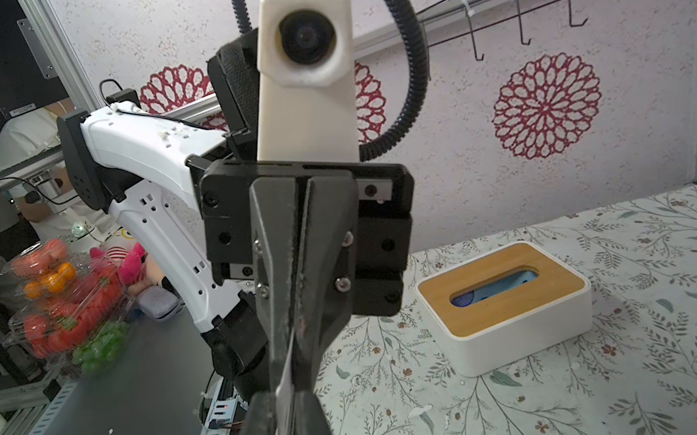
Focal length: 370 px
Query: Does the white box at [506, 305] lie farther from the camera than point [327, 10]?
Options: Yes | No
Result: Yes
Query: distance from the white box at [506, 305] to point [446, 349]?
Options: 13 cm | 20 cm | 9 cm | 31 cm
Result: 9 cm
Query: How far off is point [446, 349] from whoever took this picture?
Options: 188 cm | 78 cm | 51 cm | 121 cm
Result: 51 cm
